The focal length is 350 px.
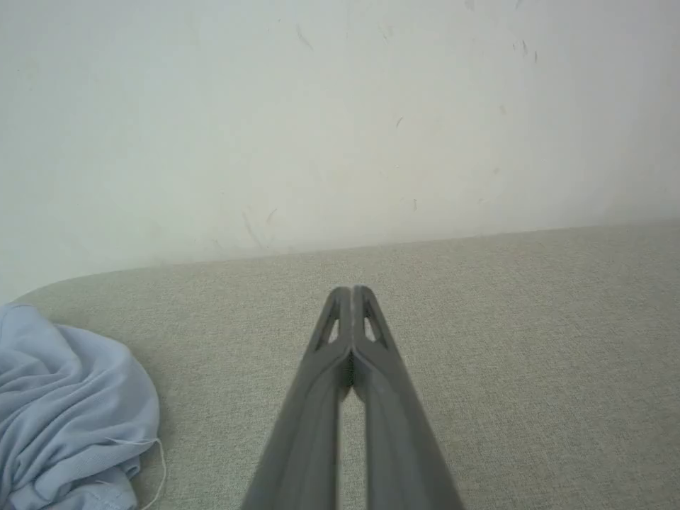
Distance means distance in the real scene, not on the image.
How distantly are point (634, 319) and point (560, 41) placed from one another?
0.367 metres

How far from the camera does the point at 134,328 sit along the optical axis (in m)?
0.347

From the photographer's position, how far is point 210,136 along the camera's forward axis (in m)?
0.491

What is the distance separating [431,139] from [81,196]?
0.523 metres

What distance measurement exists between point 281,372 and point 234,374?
0.037m

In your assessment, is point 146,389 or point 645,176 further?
point 645,176

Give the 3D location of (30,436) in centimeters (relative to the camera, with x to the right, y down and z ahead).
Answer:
(-17.5, 10.3, 20.3)

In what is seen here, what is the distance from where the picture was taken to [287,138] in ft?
1.623

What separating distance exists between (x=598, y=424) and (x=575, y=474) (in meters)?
0.040

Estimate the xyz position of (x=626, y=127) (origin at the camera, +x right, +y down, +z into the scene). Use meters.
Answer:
(0.437, -0.195, 0.495)

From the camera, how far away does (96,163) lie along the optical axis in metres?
0.508

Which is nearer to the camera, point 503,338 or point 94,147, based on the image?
point 503,338

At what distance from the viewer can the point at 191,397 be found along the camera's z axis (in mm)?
266

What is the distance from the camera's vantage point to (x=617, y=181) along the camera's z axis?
0.545 meters

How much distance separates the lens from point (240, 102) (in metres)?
0.466

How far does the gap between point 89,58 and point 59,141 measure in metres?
0.128

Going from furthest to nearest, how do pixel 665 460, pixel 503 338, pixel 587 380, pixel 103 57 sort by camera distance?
pixel 103 57, pixel 503 338, pixel 587 380, pixel 665 460

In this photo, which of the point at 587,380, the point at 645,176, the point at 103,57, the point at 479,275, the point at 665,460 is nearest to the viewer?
the point at 665,460

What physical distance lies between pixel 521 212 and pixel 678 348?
0.355 meters

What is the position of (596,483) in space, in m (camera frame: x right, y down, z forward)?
(0.144, 0.129, 0.185)

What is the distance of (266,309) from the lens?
34.7 cm

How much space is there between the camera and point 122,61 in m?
0.435

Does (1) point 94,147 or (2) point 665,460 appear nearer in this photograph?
(2) point 665,460
